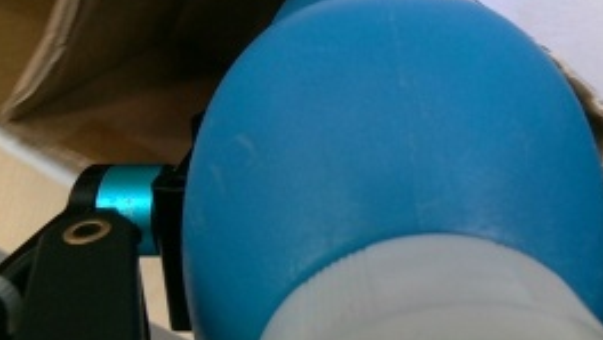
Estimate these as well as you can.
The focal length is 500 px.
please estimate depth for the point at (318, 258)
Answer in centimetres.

Close to 7.1 centimetres.

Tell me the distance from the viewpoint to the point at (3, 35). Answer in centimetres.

The depth is 18.0 centimetres.

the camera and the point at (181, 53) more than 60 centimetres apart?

No

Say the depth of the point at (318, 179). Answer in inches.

Looks like 2.9 inches.

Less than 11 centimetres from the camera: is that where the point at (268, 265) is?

Yes

